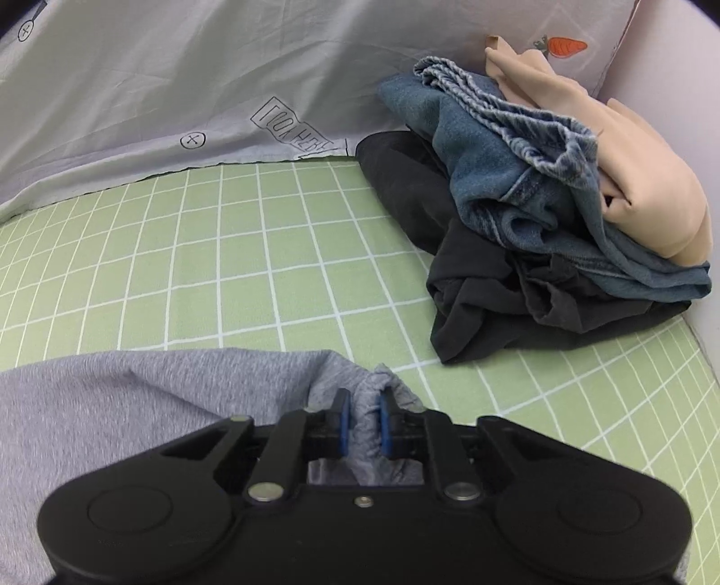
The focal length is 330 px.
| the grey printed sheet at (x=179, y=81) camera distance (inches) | 9.5 |
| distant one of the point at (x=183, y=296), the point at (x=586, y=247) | point at (x=183, y=296) |
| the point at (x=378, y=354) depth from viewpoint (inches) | 7.9 |
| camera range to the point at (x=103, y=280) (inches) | 8.1 |
